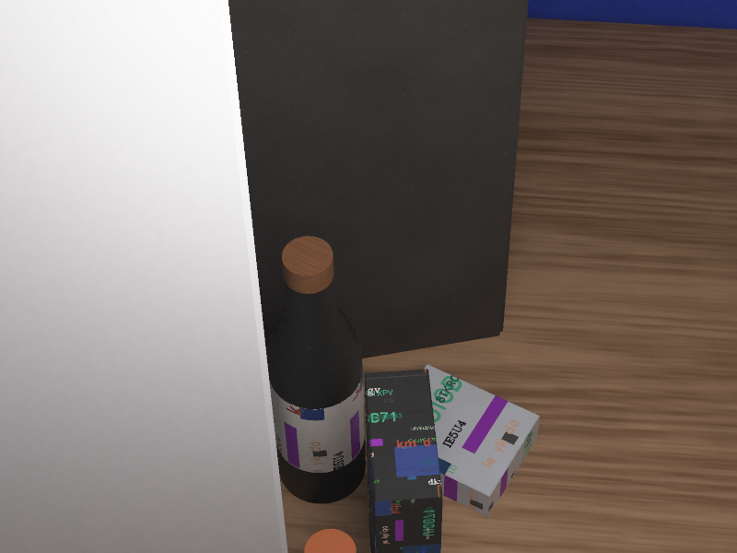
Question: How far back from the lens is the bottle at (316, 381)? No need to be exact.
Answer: 105 cm

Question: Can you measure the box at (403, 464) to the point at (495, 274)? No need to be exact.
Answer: 26 cm

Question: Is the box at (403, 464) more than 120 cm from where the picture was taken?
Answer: No

